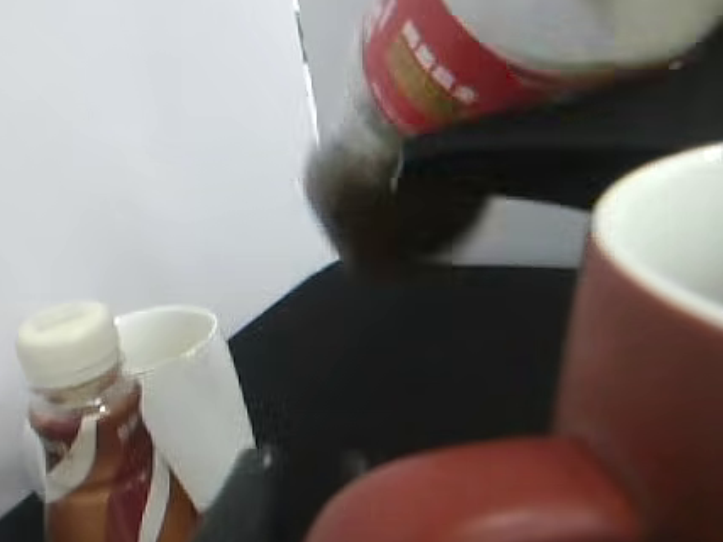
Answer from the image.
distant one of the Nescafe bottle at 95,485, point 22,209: Point 22,209
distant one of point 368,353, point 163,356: Point 368,353
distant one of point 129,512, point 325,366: Point 325,366
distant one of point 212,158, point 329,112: Point 329,112
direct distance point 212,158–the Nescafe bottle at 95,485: 35.8 cm
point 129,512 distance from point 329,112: 50.5 cm
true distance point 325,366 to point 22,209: 21.2 cm
